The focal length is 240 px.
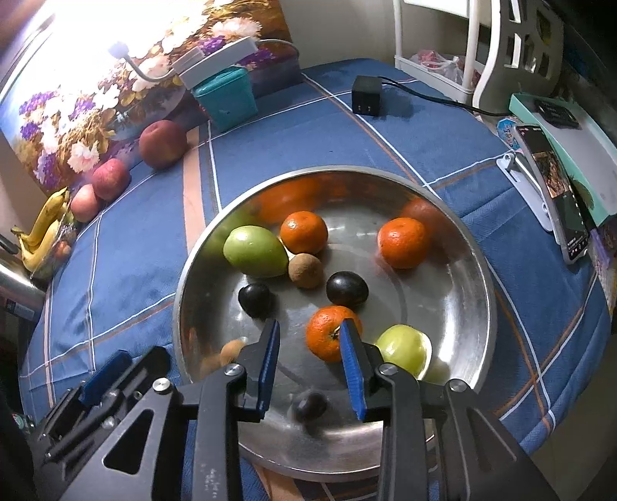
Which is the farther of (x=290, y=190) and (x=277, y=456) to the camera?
(x=290, y=190)

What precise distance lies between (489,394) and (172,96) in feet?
1.804

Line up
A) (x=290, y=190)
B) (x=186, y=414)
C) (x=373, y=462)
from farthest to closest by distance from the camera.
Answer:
(x=290, y=190) → (x=373, y=462) → (x=186, y=414)

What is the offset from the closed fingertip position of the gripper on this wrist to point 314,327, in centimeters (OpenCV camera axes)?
(0.3, 0.2, 1.3)

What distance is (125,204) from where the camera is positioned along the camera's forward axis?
28.3cm

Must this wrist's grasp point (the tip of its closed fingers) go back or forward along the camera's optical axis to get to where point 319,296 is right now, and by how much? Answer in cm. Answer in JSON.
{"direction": "forward", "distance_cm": 4.9}

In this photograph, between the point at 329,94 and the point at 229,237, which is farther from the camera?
the point at 329,94

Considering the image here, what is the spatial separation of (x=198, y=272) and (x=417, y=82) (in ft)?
1.508

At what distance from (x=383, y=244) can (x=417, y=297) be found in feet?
0.158

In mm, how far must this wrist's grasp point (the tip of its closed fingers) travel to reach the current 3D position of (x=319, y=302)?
49

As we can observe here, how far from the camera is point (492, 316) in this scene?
4.59 inches

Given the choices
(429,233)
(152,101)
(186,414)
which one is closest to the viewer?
(186,414)

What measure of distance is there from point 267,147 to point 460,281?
25.3 cm

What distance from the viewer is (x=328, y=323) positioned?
0.139 meters

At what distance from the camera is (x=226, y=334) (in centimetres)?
17.6

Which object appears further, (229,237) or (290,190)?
(290,190)

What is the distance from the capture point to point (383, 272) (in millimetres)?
177

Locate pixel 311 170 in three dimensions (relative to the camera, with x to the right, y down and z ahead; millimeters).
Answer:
(3, -80, 189)

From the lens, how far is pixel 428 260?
16.8 centimetres

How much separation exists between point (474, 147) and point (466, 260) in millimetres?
190

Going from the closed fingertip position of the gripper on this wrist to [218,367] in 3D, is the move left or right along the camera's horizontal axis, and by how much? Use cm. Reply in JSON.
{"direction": "left", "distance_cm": 6.9}

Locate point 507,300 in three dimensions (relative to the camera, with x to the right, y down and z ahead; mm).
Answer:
(169, 30, 145)

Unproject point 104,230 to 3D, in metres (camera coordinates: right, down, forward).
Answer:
(-0.323, -0.055, 0.271)

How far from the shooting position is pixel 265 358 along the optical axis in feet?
0.284

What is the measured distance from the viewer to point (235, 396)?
0.068 meters

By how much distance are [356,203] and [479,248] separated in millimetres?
108

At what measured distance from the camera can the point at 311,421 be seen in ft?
0.460
